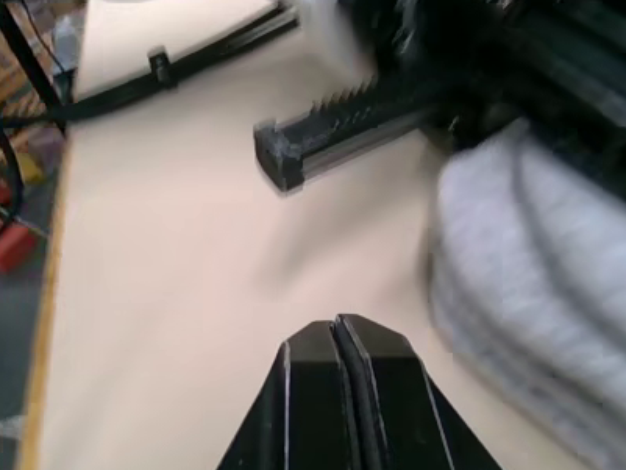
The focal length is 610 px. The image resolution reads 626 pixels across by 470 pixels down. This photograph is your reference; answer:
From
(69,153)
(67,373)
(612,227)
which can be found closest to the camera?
(612,227)

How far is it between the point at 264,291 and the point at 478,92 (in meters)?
0.07

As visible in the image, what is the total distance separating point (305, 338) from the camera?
84mm

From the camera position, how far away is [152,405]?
138mm

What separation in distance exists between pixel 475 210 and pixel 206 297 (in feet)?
0.23

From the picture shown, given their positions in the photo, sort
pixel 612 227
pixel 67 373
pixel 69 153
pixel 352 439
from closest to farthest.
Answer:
pixel 352 439 < pixel 612 227 < pixel 67 373 < pixel 69 153

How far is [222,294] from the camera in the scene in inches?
6.16

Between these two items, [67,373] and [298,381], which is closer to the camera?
[298,381]

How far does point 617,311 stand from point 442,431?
0.154ft

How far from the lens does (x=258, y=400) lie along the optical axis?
0.07 meters

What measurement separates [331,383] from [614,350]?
2.16 inches

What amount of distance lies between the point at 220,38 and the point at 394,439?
0.21 metres

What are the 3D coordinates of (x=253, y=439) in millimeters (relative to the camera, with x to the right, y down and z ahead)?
(-7, 22, 66)

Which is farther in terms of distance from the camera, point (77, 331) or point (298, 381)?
point (77, 331)

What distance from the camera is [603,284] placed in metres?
0.10

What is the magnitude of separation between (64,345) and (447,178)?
103mm

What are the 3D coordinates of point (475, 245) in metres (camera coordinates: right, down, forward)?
(0.031, 0.002, 0.120)

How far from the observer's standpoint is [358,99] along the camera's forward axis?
129 millimetres

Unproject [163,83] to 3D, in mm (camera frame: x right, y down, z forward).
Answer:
(-57, -57, 234)

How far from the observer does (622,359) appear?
98mm

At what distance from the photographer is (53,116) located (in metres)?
0.23

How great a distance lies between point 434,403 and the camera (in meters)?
0.07
